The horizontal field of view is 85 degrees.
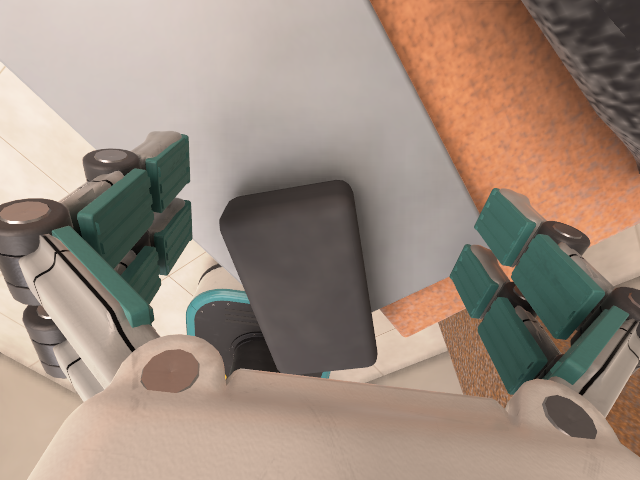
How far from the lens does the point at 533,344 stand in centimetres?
11.0

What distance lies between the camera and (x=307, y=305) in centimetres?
19.8

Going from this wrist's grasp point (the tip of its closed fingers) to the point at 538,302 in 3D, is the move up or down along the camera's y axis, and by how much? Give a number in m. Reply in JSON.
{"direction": "down", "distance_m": 0.031}

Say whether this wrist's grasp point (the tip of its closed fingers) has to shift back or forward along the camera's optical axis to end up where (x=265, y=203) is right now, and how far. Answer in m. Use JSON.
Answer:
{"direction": "forward", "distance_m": 0.024}

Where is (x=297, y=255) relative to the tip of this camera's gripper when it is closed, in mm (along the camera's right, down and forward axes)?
(-18, 19, 30)

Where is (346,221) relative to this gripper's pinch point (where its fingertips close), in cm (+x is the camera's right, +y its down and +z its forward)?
(0.6, 0.2, 1.9)

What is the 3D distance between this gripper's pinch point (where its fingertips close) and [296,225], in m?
0.027

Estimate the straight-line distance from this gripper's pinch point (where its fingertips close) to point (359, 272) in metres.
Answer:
0.050

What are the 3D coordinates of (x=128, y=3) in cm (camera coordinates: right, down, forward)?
(-8.0, -9.8, 14.4)

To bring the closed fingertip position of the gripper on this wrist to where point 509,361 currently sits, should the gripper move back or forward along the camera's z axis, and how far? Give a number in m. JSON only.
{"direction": "back", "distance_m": 0.032}

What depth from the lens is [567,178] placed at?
19.5 cm

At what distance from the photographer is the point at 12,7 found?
14.6 cm

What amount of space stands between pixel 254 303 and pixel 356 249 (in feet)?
0.222

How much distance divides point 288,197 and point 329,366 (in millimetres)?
120

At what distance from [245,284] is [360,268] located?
0.208 ft

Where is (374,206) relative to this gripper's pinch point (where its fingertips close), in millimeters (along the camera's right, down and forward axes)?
(24, -8, 47)

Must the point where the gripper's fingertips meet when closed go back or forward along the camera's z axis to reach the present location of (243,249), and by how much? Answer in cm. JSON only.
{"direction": "forward", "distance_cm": 2.8}

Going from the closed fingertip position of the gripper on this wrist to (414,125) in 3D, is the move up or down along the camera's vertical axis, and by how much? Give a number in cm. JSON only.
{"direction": "up", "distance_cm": 4.5}

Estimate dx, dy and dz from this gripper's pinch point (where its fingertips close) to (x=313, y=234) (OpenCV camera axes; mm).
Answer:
(-9, 9, 22)

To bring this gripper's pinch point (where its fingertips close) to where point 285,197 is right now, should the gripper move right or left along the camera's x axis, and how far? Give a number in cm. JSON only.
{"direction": "left", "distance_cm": 2.4}
